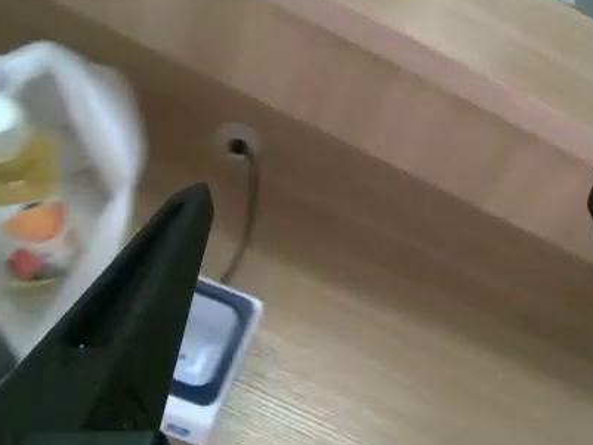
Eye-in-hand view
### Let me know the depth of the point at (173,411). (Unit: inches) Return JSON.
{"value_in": 16.1}

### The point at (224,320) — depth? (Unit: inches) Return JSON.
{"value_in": 18.2}

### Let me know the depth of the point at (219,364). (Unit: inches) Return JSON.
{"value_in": 17.4}

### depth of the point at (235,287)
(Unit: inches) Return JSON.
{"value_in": 19.3}

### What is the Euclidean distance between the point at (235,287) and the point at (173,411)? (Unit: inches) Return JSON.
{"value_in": 5.0}

